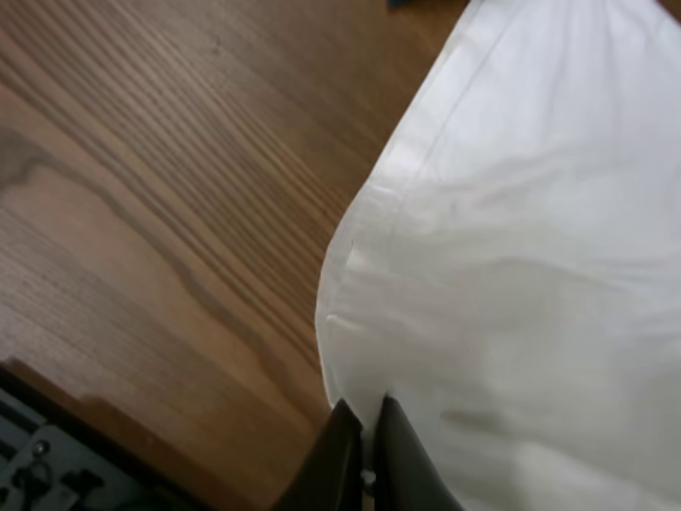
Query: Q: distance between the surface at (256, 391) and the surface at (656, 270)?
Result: 333 mm
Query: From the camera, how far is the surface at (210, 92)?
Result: 320 mm
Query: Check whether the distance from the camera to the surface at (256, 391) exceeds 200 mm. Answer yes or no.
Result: Yes
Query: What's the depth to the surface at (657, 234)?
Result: 362 mm
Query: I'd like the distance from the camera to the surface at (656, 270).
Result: 361 mm
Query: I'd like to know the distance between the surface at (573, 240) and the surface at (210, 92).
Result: 292 mm
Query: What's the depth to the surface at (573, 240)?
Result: 352 mm
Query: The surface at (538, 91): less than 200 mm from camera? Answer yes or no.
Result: No
